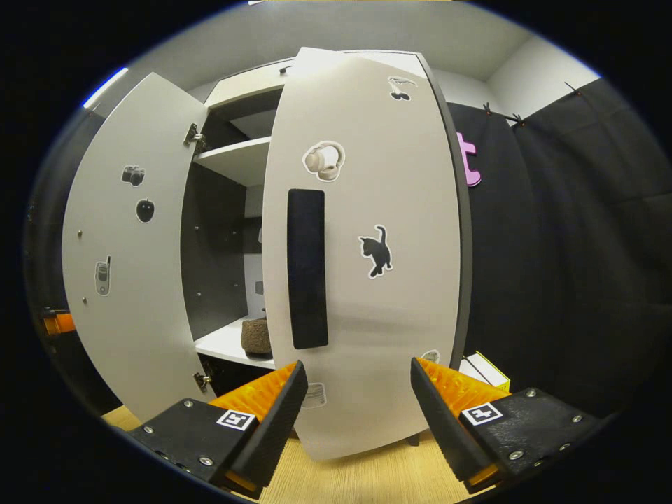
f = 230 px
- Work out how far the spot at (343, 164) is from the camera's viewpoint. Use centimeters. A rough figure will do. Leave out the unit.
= 25
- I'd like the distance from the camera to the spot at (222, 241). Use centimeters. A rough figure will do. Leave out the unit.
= 57
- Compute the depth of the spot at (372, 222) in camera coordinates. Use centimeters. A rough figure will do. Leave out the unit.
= 25
